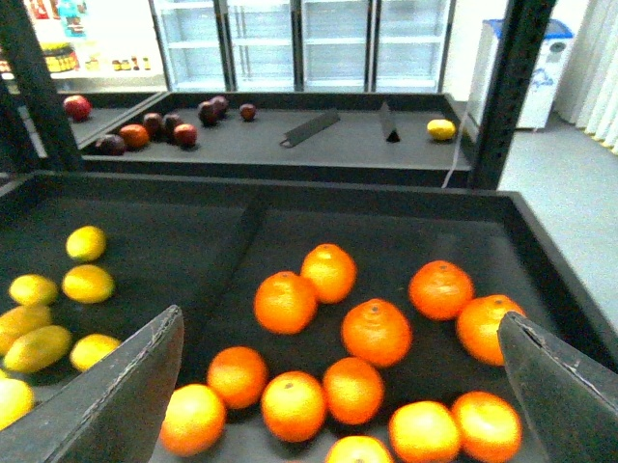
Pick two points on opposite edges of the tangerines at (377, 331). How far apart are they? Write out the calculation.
True size ≈ 10.0 cm
Edges: (344, 316), (410, 347)
Size in the image = sqrt((410 - 344)^2 + (347 - 316)^2) = 73 px
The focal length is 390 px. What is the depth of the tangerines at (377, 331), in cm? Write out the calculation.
Depth = focal length * true size / size in the image = 390 * 10.0 / 73 = 53.4 cm
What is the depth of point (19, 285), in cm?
67.3
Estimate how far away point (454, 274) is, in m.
0.604
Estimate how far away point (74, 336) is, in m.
0.616
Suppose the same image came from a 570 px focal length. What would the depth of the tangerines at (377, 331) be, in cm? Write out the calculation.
Depth = focal length * true size / size in the image = 570 * 10.0 / 73 = 78.1 cm
